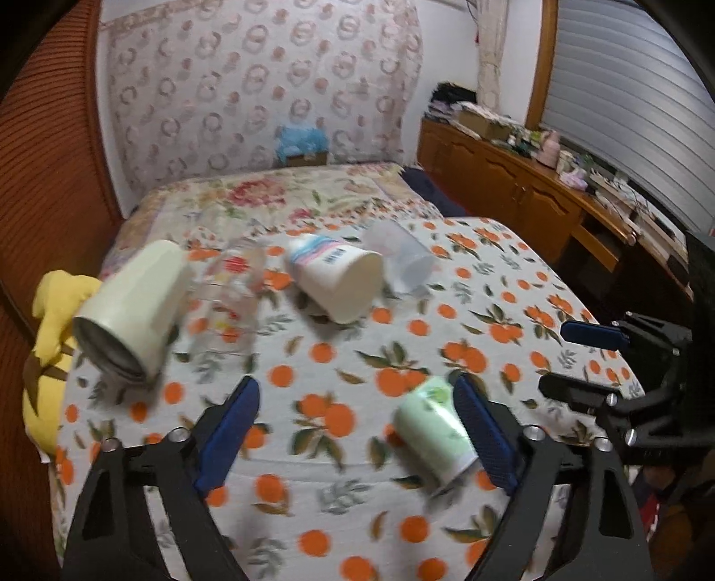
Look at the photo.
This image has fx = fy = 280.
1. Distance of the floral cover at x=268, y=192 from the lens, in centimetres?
Approximately 107.6 centimetres.
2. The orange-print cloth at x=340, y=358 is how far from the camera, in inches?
Approximately 9.3 inches.
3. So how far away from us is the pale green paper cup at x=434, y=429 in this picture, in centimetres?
Approximately 15.0 centimetres.
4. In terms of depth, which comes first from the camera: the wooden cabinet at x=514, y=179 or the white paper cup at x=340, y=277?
The white paper cup.
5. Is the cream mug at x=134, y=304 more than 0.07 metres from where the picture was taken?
Yes.
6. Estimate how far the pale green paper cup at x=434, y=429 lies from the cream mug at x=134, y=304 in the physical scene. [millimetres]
Approximately 237 millimetres.
